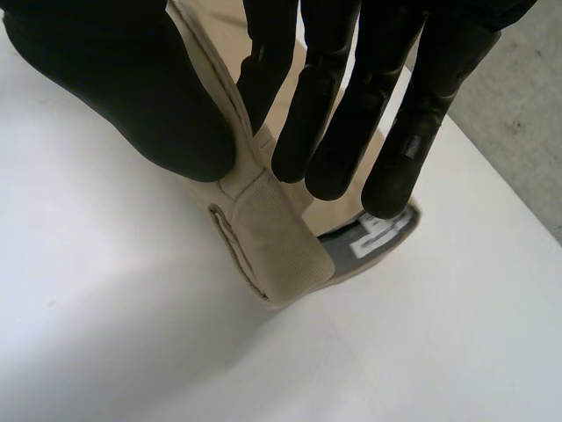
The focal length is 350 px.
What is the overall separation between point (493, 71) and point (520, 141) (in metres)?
0.137

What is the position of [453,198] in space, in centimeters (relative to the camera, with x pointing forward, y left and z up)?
(57.2, -29.2, 1.6)

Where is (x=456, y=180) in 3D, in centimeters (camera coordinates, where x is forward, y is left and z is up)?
(59.8, -31.0, 4.8)

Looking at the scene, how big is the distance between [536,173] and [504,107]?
0.132 meters

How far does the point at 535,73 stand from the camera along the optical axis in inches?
22.80

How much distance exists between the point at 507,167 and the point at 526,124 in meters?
0.082

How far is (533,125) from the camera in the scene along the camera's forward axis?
1.965ft

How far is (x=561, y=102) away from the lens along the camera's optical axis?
56.4cm

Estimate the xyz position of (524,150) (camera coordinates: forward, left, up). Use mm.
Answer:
(618, -445, 103)

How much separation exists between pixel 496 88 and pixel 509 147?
0.110 m

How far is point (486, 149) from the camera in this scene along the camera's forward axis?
26.09 inches

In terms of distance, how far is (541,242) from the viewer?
59.4cm

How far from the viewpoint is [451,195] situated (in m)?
0.574

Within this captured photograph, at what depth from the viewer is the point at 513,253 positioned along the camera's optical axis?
0.548 m

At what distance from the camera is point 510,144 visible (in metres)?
0.631

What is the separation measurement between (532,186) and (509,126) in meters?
0.118

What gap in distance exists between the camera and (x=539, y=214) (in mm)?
626
